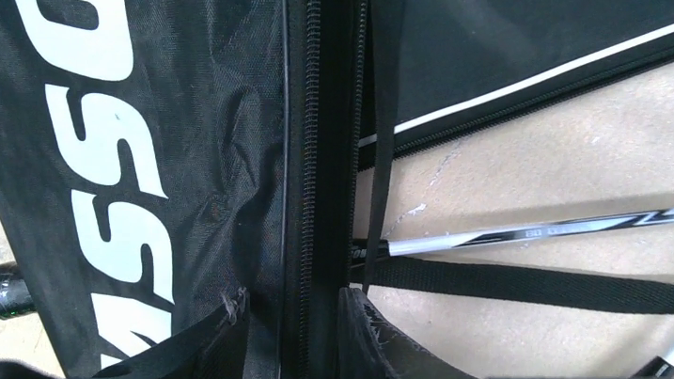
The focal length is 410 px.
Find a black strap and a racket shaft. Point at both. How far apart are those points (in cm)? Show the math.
Black strap: pixel (531, 283), depth ~ 20.3 cm
Racket shaft: pixel (558, 227), depth ~ 18.6 cm
Difference in the image plane ~ 2.9 cm
Depth difference = 20.3 - 18.6 = 1.7 cm
Distance = sqrt(difference in the image plane**2 + depth difference**2) = sqrt(2.9**2 + 1.7**2) = 3.4 cm
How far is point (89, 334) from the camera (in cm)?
18.9
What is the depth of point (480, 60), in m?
0.170
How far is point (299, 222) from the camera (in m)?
0.130
